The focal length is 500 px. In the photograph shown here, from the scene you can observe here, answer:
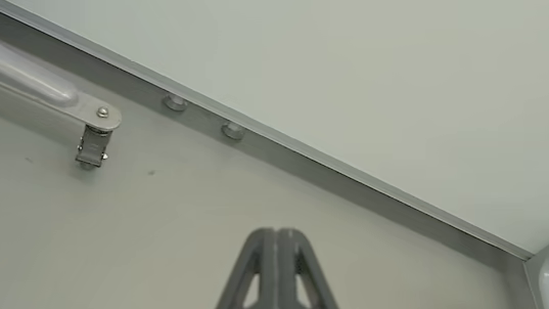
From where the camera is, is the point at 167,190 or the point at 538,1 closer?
the point at 538,1

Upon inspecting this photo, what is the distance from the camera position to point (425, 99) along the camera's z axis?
69.4 centimetres

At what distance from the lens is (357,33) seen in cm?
64.9

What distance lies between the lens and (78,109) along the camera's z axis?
2.000ft

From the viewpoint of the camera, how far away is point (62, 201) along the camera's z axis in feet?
1.949

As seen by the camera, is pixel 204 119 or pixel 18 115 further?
pixel 204 119

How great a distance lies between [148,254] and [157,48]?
11.03 inches

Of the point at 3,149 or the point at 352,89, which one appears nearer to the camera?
the point at 3,149

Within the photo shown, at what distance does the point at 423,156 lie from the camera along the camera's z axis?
2.470ft

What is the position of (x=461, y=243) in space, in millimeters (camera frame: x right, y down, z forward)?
(345, 162, 909)

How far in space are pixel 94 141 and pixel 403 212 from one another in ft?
1.796

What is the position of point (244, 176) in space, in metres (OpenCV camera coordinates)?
(-0.044, 0.034, 0.775)

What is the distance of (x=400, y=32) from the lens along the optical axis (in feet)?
2.102

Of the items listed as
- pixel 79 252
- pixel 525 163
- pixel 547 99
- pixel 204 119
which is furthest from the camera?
pixel 204 119

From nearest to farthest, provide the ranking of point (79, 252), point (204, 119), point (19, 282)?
point (19, 282) < point (79, 252) < point (204, 119)

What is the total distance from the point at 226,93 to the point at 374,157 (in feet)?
0.789

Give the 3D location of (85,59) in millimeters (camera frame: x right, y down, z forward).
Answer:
(-292, -146, 789)

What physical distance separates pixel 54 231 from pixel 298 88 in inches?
14.43

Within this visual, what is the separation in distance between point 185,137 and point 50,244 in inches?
11.11

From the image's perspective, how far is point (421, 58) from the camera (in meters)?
0.660

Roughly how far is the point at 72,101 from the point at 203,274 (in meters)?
0.265

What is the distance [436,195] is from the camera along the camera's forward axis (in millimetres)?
796

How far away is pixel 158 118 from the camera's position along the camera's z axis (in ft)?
2.542
